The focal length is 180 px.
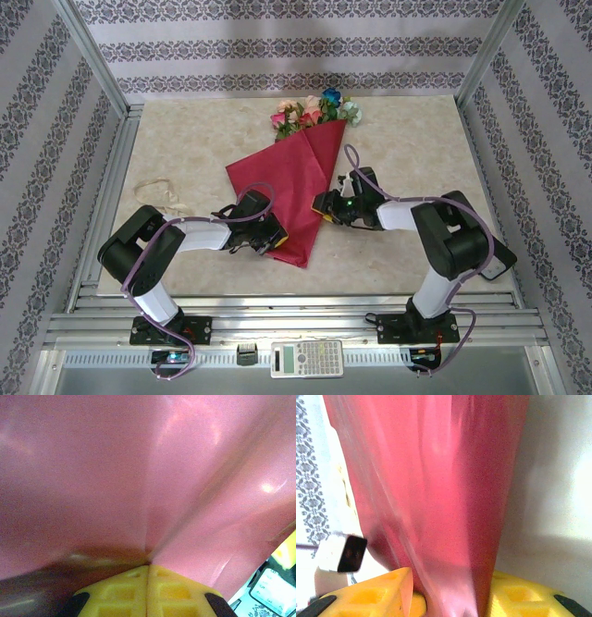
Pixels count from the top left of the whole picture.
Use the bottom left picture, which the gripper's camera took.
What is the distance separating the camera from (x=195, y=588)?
6.7 centimetres

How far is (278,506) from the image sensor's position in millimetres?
132

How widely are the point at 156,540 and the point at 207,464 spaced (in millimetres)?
40

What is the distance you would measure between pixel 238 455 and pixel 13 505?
93 millimetres

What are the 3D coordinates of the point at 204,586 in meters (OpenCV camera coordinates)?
(0.023, 0.030, 0.069)

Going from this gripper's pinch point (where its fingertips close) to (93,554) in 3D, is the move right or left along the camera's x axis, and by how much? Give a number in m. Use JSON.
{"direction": "left", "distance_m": 0.020}

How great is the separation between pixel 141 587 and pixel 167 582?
0.037 feet

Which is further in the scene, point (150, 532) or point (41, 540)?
point (150, 532)

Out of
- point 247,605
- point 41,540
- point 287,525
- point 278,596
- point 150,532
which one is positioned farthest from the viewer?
point 247,605

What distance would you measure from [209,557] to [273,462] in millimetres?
71

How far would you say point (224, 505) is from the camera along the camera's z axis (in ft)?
0.34

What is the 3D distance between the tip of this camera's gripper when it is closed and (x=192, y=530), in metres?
0.03

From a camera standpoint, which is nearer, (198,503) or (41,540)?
(41,540)

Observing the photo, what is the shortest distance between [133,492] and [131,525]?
14 millimetres

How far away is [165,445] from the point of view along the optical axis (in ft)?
0.20

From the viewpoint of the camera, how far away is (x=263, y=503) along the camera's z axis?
12.4cm

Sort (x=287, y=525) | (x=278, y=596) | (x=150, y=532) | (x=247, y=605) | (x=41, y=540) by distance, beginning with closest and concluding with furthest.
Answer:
(x=41, y=540), (x=150, y=532), (x=287, y=525), (x=278, y=596), (x=247, y=605)

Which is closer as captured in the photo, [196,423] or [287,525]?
[196,423]

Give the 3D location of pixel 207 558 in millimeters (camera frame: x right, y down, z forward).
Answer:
(43, 35, 124)

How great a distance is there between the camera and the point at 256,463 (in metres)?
0.10

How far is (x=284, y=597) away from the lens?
0.44 metres

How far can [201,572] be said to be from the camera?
0.13 metres

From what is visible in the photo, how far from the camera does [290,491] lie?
125mm

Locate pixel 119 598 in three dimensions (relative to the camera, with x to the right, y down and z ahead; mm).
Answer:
(-10, 36, 71)

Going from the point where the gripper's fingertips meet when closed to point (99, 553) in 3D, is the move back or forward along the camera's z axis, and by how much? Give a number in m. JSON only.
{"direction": "back", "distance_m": 0.026}

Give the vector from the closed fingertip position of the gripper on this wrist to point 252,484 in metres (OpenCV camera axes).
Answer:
(0.064, -0.048, 0.015)

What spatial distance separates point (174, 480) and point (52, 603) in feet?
0.21
